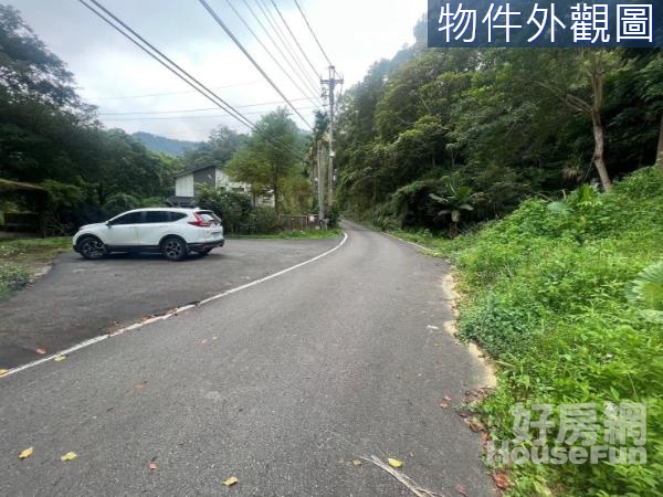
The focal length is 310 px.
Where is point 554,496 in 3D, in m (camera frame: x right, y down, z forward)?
(1.30, 1.45, 1.84)

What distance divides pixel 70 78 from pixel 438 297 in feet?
78.2

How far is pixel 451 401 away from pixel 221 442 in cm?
194

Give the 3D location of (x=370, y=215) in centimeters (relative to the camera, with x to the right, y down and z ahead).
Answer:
(514, -427, 4109)

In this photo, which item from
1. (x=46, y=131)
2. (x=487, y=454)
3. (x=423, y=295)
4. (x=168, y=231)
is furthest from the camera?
(x=46, y=131)

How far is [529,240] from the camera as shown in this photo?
299 inches

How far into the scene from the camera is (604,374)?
233 cm

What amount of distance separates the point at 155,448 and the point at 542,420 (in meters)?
2.74

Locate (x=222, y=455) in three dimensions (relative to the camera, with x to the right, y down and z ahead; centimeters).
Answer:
(-73, 139, 211)

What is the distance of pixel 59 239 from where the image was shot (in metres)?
15.7

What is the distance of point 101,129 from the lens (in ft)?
63.4

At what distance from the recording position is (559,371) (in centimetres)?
262

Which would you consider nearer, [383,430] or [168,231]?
[383,430]

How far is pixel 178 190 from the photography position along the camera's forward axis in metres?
37.4

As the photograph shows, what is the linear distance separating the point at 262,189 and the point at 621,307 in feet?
86.1

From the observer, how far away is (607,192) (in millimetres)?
8961

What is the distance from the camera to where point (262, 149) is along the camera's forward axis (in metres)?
25.8

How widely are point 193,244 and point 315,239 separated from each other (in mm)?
12154

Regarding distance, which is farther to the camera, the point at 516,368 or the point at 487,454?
the point at 516,368

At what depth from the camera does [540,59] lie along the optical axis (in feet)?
34.9

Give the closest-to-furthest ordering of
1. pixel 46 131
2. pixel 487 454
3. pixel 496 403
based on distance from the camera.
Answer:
pixel 487 454
pixel 496 403
pixel 46 131

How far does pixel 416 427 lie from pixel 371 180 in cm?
3562
